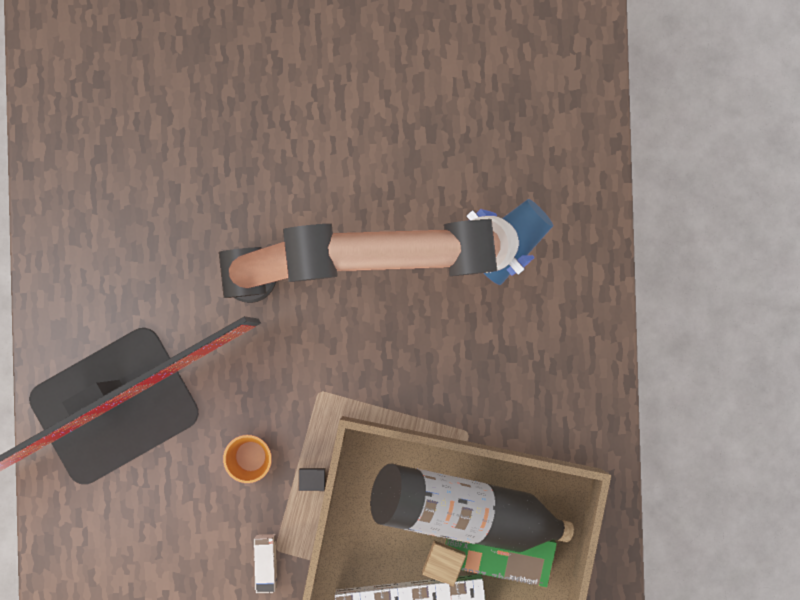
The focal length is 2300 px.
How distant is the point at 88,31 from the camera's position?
3.496 metres

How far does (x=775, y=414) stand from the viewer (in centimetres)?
427.3

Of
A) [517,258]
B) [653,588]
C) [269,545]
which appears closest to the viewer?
[517,258]

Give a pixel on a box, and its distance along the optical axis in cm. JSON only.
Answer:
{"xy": [265, 563], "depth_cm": 340.6}

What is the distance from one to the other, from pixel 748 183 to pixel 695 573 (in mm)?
732

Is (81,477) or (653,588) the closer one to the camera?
(81,477)

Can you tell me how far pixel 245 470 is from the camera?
3475 millimetres

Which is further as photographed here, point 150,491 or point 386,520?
point 150,491

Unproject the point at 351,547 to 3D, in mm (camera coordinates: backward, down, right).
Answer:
(-3478, 375, -73)

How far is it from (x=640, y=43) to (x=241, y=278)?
1.332 meters

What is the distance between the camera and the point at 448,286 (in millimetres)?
3489

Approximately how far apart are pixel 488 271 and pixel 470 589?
666mm

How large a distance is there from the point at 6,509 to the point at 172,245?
0.989 meters

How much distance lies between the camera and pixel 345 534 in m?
3.479

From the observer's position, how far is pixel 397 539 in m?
3.479

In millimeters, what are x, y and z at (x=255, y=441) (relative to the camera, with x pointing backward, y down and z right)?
(-3453, 213, -217)

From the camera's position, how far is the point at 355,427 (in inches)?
130.50

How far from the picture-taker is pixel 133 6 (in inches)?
137.66
